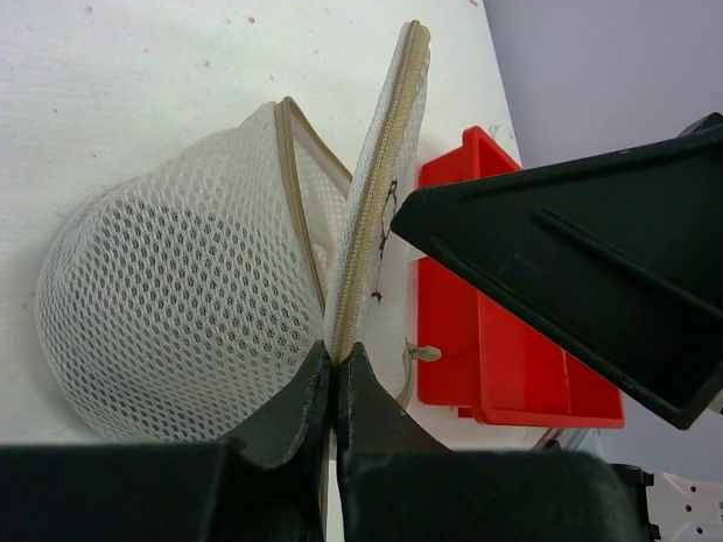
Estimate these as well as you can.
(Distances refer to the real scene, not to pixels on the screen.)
* **point 130,47 to point 343,380 straight line:** 28cm
* **point 74,216 to point 44,9 straight line:** 12cm
* **point 173,216 to point 510,129 straight line:** 69cm
* **distance from camera to point 343,380:** 11cm
* **distance camera to point 44,9:** 25cm
